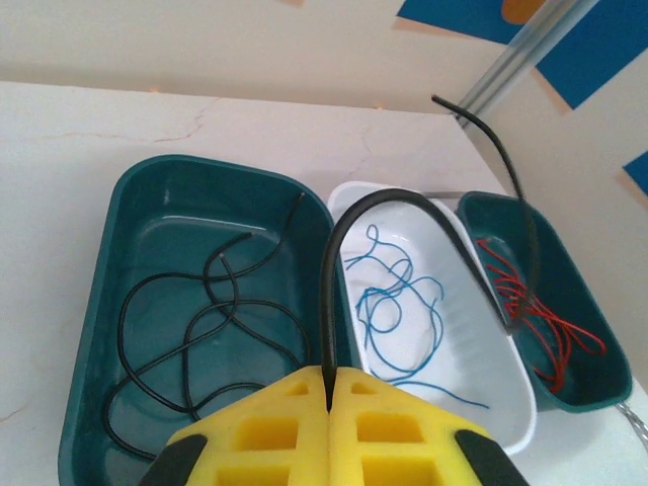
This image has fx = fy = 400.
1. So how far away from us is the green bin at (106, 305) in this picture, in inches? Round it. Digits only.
9
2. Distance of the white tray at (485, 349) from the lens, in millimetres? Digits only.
369
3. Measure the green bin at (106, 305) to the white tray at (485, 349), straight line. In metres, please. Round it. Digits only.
0.32
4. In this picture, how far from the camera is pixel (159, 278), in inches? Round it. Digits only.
12
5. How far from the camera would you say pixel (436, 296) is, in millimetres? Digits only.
420
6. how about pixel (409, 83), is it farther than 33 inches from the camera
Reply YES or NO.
NO.
